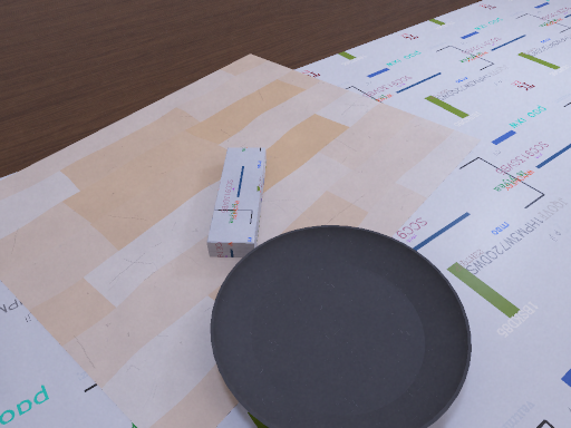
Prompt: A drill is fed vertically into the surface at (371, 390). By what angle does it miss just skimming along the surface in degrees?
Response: 90

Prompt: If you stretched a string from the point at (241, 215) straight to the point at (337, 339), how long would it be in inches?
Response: 6.1

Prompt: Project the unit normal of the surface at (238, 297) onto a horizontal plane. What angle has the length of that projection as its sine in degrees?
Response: 32

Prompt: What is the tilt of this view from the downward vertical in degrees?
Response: 46

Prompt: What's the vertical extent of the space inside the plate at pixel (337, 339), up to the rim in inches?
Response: 0.8

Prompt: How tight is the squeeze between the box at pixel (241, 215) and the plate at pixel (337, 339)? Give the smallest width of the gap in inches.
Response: 0.3

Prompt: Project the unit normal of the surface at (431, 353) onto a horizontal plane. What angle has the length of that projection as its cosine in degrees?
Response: 65

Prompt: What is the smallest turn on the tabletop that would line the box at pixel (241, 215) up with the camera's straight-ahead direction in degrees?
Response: 3

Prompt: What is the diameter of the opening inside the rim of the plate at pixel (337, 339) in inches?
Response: 7.8

